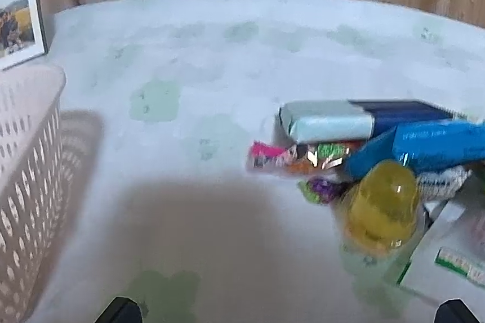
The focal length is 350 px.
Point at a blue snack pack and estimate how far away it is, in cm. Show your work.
Pixel: (434, 144)
Opposite edges: (419, 122), (424, 172)
Size in pixels = √((424 − 419)² + (172 − 122)²) = 50 px
Real size ≈ 2.4 cm
Distance from the camera = focal length × real size ÷ size in pixels = 350 × 2.4 ÷ 50 = 16.8 cm
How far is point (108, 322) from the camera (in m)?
0.087
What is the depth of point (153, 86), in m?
0.277
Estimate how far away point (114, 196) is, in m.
0.188
